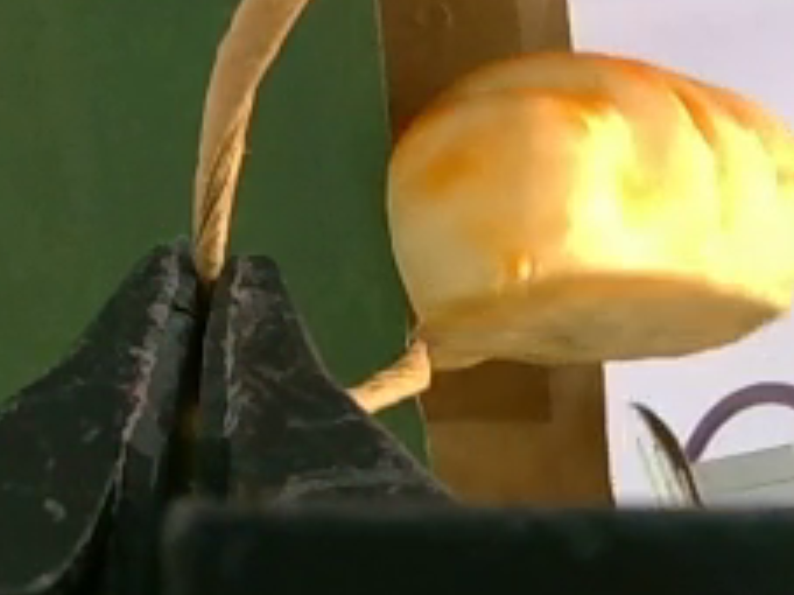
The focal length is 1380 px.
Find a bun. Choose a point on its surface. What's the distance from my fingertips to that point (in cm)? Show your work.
Where the fingertips would meet: pixel (211, 283), depth ≈ 14.9 cm
Bun: pixel (592, 204), depth ≈ 18.0 cm
Forward = object depth - fingertip depth = 18.0 - 14.9 = 3.1 cm
Right of the fingertips ≈ 4.9 cm
Down from the fingertips ≈ -0.7 cm
Total distance = √(forward² + right² + down²) = √(3.1² + 4.9² + (-0.7)²) = 5.8 cm
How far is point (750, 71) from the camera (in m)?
0.77
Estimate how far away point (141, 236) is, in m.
0.20
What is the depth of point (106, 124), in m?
0.21
